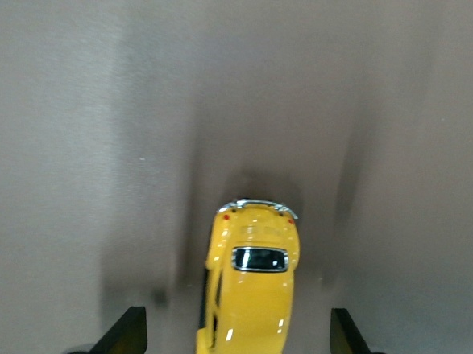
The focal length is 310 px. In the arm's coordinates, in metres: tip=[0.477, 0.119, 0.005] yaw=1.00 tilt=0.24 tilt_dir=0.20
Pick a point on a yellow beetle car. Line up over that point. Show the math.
Yellow beetle car: pixel (247, 294)
Where the gripper would land: (239, 314)
Offset right in the image ≈ 0.002 m
Offset up in the image ≈ 0.026 m
Image right, in the arm's axes = (cos(yaw), sin(yaw)) = (cos(1.00), sin(1.00)) = (0.540, 0.841)
Image up, in the arm's axes = (-sin(yaw), cos(yaw)) = (-0.841, 0.540)
Move = offset right × image right + offset up × image up = 0.002 × (0.540, 0.841) + 0.026 × (-0.841, 0.540) = (-0.021, 0.016) m
Target = tip + move = (0.477, 0.119) + (-0.021, 0.016) = (0.456, 0.135) m
Length of the move = √((-0.021)² + 0.016²) = 0.026 m
Lined up to begin with (within 0.02 m)? 0.026 ≥ 0.02, so no
